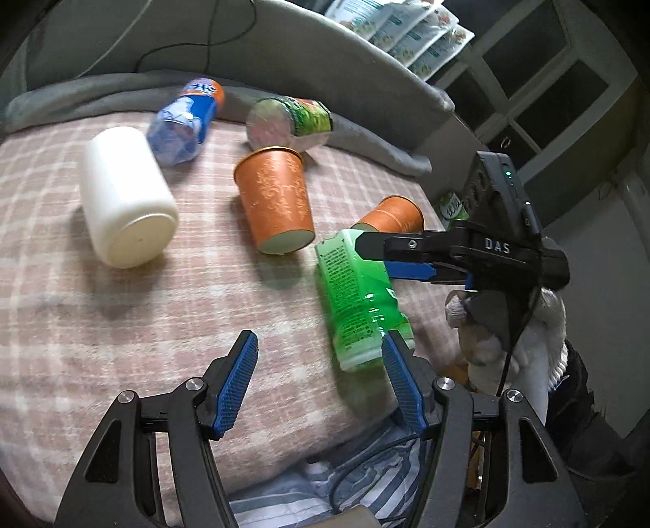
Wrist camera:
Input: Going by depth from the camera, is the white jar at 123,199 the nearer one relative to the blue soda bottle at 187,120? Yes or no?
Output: Yes
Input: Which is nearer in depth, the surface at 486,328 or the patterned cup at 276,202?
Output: The surface at 486,328
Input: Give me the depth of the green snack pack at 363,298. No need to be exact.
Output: 0.19 metres
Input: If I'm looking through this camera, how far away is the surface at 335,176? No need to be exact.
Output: 0.36 metres
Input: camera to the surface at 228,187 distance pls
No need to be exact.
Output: 0.24 metres
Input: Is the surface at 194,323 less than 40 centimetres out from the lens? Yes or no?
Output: Yes
